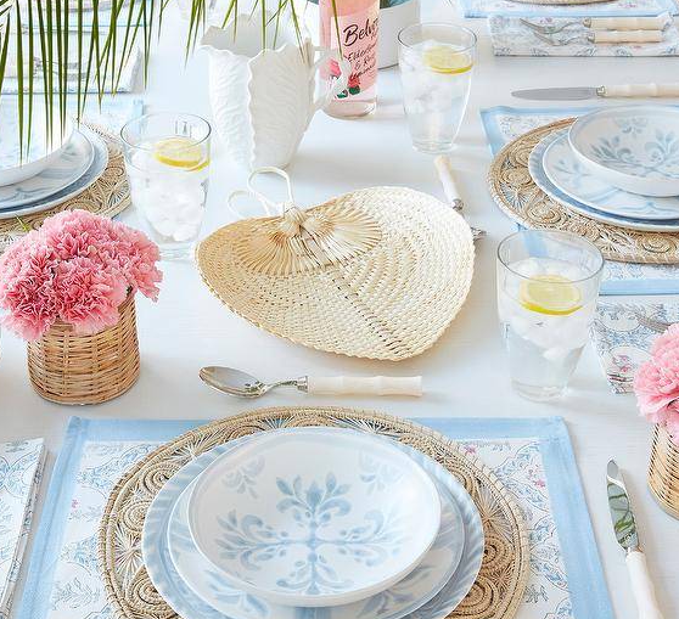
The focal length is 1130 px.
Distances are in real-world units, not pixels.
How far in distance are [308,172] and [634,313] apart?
1.45ft

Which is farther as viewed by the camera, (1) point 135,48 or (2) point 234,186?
(1) point 135,48

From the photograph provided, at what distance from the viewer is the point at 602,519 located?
88 centimetres

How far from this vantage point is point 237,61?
4.12 feet

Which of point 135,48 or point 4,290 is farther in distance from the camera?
point 135,48

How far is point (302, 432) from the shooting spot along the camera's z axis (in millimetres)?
883

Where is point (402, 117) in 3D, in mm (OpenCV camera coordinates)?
(81, -249, 1474)

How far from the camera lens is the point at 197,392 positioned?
1.00 meters

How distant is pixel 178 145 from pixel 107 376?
291 mm

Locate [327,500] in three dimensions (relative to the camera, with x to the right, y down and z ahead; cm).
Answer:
(-1, 14, 85)

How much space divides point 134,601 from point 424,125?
0.77 metres

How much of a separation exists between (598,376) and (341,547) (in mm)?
340

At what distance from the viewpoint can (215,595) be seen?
2.50ft

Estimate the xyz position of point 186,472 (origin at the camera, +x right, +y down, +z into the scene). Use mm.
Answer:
(-119, 127, 873)

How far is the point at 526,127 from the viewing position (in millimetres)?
1439

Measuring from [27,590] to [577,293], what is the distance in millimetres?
499

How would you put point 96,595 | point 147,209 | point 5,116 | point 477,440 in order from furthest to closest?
1. point 5,116
2. point 147,209
3. point 477,440
4. point 96,595

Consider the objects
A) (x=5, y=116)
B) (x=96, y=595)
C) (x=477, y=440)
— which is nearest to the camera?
(x=96, y=595)

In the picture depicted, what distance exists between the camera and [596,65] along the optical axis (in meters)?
1.60

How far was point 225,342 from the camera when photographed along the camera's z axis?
107 cm

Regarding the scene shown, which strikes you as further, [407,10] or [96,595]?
[407,10]

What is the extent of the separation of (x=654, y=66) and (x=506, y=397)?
2.55 feet

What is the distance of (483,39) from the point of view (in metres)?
1.65
